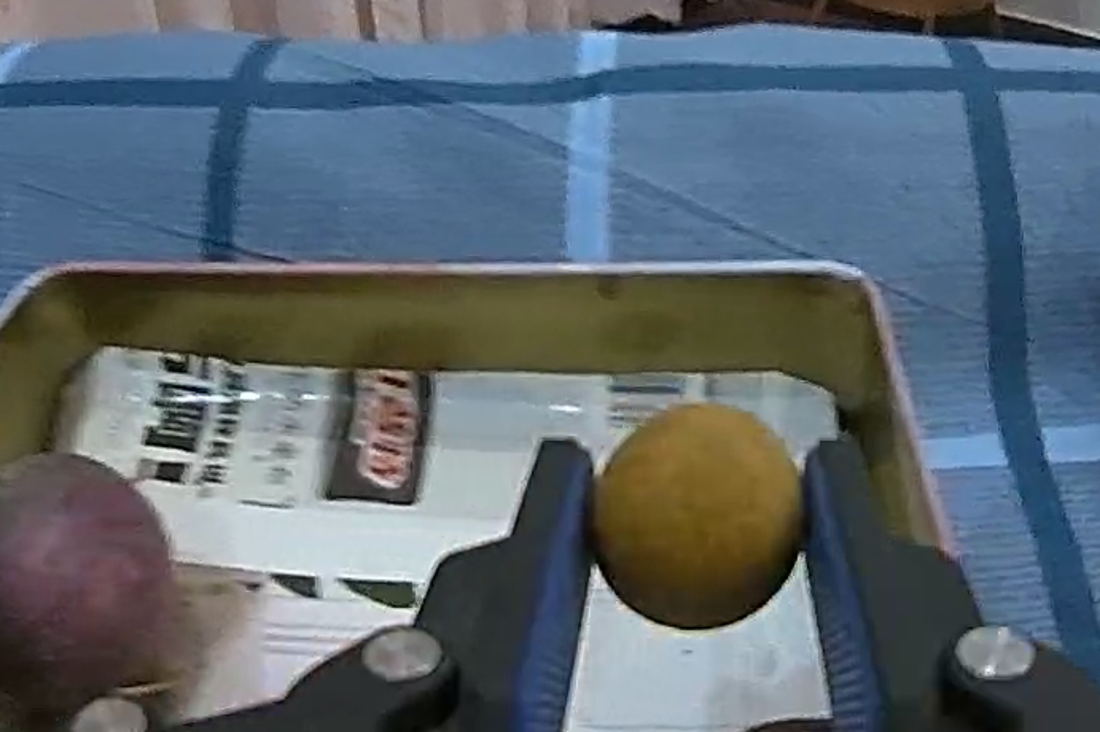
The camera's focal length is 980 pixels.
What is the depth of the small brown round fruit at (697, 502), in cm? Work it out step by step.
True size ≈ 2.7 cm
Endpoints: (697, 403), (697, 629)
Apparent size = 629 - 403 = 226 px
Distance from the camera = focal length × true size / apparent size = 980 × 2.7 / 226 = 11.7 cm
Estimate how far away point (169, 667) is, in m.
0.156
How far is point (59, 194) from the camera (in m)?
0.254
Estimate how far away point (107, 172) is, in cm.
25.6
